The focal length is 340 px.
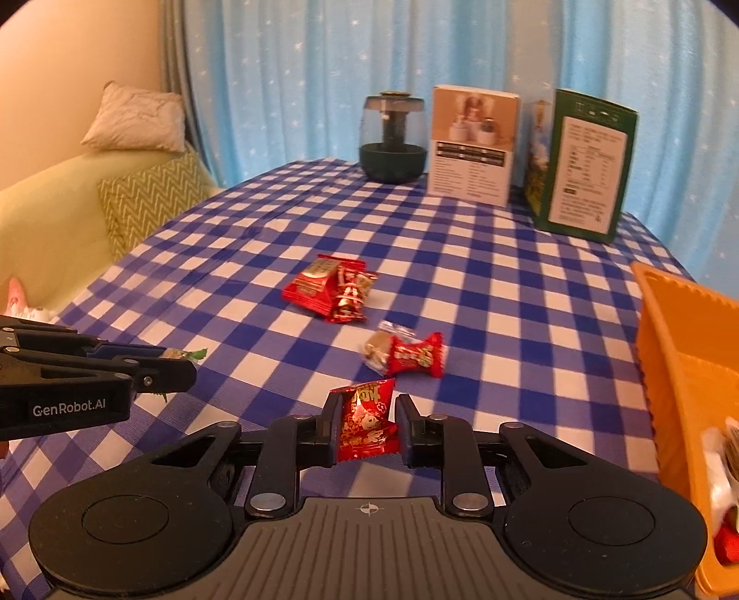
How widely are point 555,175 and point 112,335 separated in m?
0.536

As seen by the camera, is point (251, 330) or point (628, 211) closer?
point (251, 330)

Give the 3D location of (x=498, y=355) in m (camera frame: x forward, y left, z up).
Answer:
(0.243, -0.096, -0.026)

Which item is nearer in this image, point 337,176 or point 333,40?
point 337,176

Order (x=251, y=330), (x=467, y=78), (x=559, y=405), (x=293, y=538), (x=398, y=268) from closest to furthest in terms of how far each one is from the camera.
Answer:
(x=293, y=538) → (x=559, y=405) → (x=251, y=330) → (x=398, y=268) → (x=467, y=78)

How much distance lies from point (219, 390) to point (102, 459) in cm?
10.0

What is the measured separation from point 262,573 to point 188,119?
1.591m

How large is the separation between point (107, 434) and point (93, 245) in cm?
113.4

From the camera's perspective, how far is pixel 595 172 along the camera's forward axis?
35.1 cm

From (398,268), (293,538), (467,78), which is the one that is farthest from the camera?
(467,78)

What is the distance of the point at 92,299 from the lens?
0.304m

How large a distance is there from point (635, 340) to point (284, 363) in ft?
1.002

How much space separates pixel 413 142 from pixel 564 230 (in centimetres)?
30.7

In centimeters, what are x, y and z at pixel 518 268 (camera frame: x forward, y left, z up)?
(33.9, -15.9, 5.4)

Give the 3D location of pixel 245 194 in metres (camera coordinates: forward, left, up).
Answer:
(0.543, 0.210, 0.217)

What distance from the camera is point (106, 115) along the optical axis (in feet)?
2.798

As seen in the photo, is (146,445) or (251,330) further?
(251,330)

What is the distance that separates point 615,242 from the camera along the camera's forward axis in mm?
412

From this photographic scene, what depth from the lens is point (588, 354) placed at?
240 millimetres

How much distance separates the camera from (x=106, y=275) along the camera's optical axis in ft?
1.128

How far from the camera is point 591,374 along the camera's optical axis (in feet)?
0.733

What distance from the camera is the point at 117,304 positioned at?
29.8cm

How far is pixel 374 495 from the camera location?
163mm
